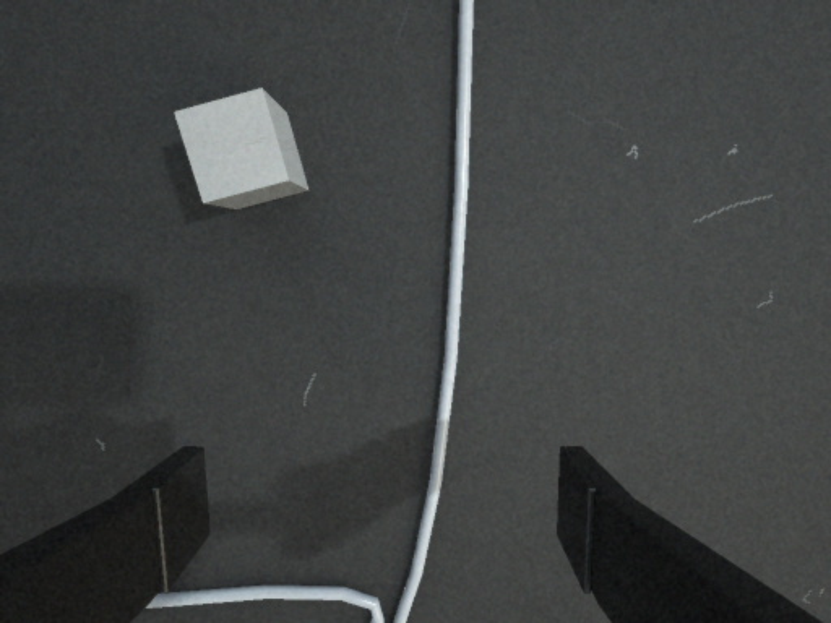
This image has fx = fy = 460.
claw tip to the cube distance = 9.0 centimeters.
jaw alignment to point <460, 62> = Right by 2.0 centimeters, up by 10.8 centimeters.
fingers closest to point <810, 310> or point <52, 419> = Point <52, 419>.
